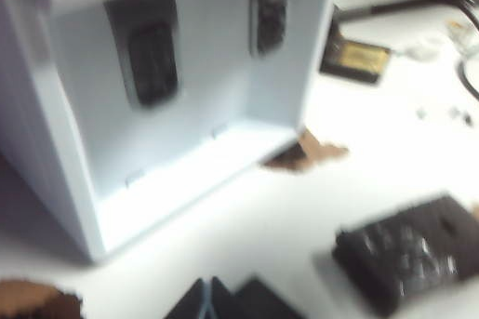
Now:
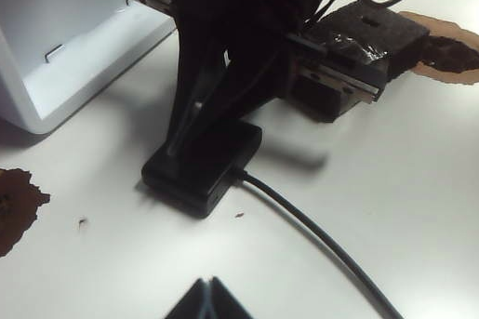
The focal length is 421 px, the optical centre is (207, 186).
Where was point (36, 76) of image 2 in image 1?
[111, 200]
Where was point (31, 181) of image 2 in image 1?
[81, 313]
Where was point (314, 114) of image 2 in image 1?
[369, 309]
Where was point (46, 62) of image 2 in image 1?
[125, 186]
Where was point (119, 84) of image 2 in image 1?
[184, 218]
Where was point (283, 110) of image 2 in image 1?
[337, 294]
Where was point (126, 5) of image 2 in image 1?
[212, 137]
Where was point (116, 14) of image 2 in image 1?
[197, 144]
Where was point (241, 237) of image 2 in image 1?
out of view
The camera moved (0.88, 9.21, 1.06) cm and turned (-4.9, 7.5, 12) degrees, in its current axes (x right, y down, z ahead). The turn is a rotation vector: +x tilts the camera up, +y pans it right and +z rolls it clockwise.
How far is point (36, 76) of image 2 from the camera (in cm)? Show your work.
Same point in image 1: (111, 200)
Lens distortion: small
Without the rotation = (111, 200) rotated by (4.9, -7.5, -12) degrees = (53, 190)
Shift in y = 190 − 76 = 114 px
Pixels from centre = 190 − 186 = 4 px
Depth = (focal length × move down − pixels from centre × move ahead) ÷ shift = (421 × 9.21 − 4 × 1.06) ÷ 114 = (3877.41 − 4.24) ÷ 114 = 3873.17 ÷ 114 = 34.0 cm
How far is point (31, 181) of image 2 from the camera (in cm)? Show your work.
Same point in image 1: (81, 313)
Lens distortion: small
Without the rotation = (81, 313) rotated by (4.9, -7.5, -12) degrees = (49, 309)
Shift in y = 309 − 181 = 128 px
Pixels from centre = 309 − 186 = 123 px
Depth = (focal length × move down − pixels from centre × move ahead) ÷ shift = (421 × 9.21 − 123 × 1.06) ÷ 128 = (3877.41 − 130.38) ÷ 128 = 3747.03 ÷ 128 = 29.3 cm
